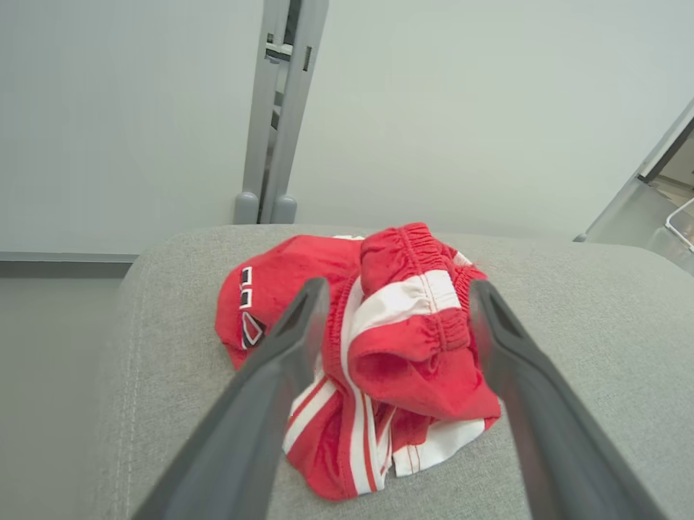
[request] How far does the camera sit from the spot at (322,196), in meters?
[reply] 0.716 m or so.
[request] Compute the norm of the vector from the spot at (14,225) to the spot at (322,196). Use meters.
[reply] Around 0.502 m, point to point.
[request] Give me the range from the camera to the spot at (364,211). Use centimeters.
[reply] Roughly 76.7 cm from the viewpoint.
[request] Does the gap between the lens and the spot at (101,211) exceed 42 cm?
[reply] Yes.
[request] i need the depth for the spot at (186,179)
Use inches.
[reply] I'd estimate 24.5 in.
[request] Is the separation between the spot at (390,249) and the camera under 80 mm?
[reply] No.
